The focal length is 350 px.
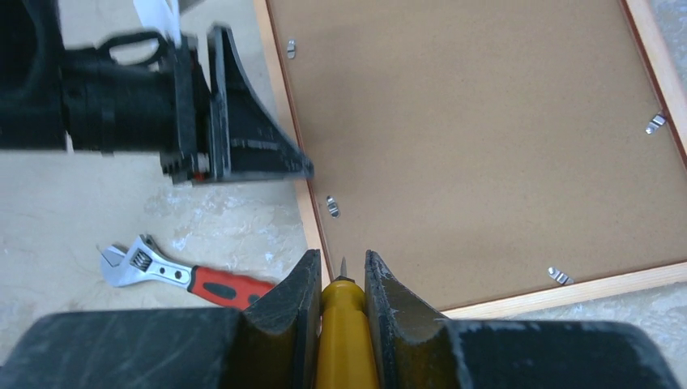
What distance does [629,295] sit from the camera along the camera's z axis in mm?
289

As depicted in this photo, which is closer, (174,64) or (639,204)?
(174,64)

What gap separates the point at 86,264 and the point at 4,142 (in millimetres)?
287

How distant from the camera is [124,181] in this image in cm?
41.5

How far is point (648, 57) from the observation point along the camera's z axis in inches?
11.57

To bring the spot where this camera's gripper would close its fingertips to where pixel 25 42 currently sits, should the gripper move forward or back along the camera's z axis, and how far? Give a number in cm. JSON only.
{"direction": "forward", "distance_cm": 2.0}

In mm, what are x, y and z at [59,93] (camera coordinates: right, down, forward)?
(-160, -58, 191)

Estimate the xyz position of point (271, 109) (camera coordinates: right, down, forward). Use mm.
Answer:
(-84, -96, 375)

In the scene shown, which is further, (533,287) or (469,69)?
(469,69)

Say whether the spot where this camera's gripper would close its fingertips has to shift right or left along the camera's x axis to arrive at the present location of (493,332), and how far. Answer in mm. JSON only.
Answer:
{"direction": "right", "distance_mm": 16}

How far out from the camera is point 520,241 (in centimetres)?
30.3

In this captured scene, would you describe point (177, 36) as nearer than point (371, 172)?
Yes

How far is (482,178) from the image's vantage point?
1.029ft

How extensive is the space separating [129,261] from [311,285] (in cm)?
37.2

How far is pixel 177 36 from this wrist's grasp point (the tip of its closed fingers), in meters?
0.186

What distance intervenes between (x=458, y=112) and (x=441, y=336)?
313 mm

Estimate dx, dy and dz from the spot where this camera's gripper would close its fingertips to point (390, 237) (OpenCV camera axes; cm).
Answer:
(4.0, 0.9, 18.3)

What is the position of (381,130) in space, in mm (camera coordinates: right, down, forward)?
(30, -66, 338)

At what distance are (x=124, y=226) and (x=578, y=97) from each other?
0.491 meters

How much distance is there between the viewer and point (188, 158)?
21.9 cm

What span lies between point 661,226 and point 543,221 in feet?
0.292

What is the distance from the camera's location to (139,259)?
0.386 meters

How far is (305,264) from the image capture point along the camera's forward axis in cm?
12.1

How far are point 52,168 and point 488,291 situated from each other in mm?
535

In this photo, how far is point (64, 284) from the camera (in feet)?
1.393
